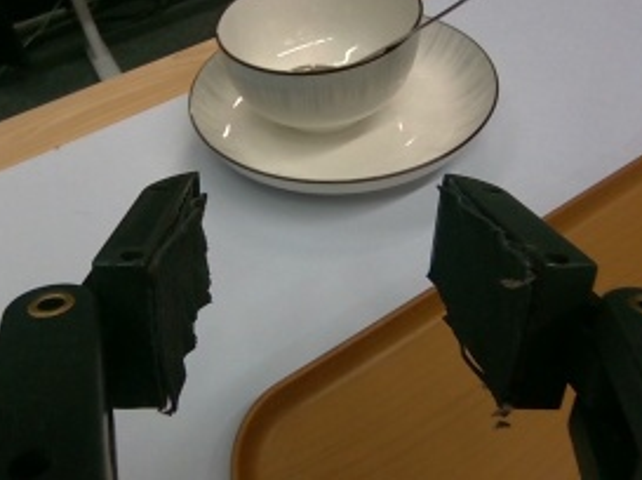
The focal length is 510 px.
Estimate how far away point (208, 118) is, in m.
0.32
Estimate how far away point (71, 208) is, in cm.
30.9
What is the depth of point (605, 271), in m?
0.23
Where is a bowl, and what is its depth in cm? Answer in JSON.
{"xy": [304, 29], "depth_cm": 33.0}
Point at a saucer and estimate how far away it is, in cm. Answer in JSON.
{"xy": [368, 156], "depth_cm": 29.7}
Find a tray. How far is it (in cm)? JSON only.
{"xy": [377, 415], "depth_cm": 19.9}
